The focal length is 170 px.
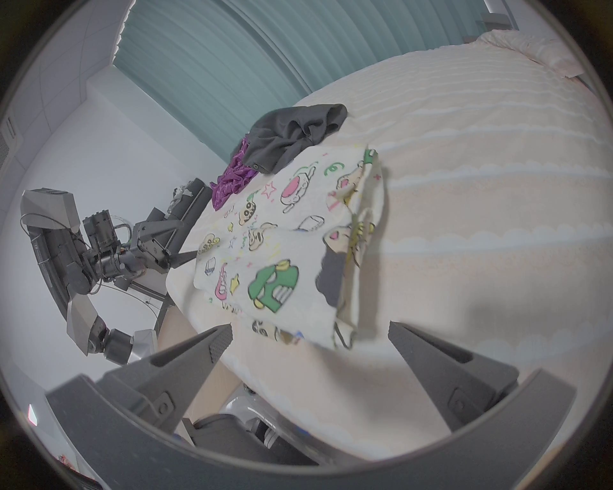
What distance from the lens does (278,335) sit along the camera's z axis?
136mm

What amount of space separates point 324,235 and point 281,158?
0.27m

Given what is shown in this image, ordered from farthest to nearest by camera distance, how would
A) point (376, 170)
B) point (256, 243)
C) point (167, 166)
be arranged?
point (167, 166) → point (256, 243) → point (376, 170)

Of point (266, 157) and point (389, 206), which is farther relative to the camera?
point (266, 157)

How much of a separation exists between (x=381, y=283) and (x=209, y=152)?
2.67m

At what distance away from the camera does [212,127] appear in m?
1.63

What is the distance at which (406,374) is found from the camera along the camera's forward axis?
77mm

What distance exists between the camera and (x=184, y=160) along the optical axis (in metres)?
1.72

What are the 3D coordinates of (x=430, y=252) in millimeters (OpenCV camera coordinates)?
(94, 5, 106)

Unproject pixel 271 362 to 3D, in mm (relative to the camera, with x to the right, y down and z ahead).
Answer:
(-32, 111, 135)

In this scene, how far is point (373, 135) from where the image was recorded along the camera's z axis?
0.22m

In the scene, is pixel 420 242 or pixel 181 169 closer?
pixel 420 242

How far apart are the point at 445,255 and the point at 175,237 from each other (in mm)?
2194

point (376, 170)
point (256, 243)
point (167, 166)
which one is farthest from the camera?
point (167, 166)

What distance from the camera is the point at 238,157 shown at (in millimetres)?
487

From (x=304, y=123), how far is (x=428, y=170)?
0.29m

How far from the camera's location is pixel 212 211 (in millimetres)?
588

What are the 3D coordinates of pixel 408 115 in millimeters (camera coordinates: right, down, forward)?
(167, -213, 198)

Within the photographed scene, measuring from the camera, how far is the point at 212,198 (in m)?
0.56

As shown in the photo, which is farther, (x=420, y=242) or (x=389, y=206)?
(x=389, y=206)

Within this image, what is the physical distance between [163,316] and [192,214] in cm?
146.6

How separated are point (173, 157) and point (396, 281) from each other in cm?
257.5

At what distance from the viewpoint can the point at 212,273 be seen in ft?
0.71
